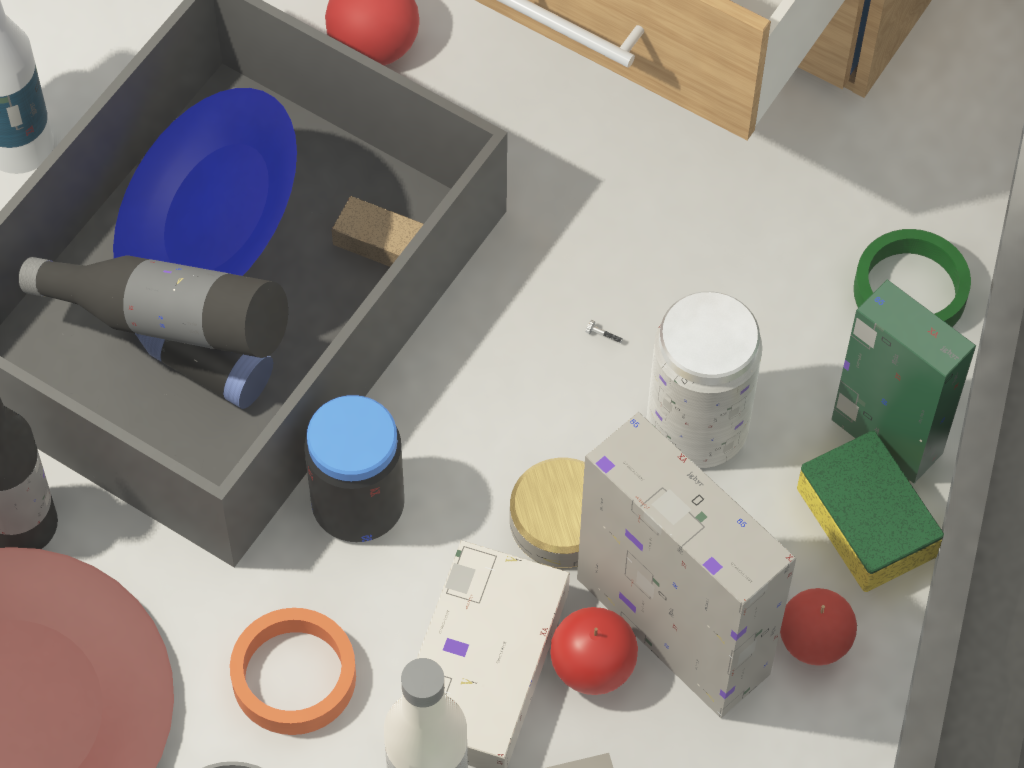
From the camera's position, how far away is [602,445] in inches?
80.20

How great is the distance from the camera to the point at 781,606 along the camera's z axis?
6.756ft

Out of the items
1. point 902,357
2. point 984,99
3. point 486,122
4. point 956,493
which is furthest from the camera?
point 956,493

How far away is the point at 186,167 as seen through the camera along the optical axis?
2332 mm

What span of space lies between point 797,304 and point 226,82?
537 mm

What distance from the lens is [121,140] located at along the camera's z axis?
7.720ft

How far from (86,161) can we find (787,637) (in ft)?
2.29

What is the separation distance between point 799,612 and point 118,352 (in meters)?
0.60

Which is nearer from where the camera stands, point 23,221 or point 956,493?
point 23,221

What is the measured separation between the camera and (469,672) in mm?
2138

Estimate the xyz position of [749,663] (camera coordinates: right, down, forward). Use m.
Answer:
(0.179, 0.211, 2.107)

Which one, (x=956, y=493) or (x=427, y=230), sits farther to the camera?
(x=956, y=493)

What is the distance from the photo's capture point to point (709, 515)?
2010 mm

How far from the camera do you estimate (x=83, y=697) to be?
7.096ft

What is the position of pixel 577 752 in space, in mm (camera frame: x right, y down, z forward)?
(50, 283, 2148)

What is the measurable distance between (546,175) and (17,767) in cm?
68.0

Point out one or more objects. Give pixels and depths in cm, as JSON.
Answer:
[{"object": "bottle", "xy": [169, 301], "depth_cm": 216.9}]

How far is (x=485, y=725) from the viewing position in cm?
211.7
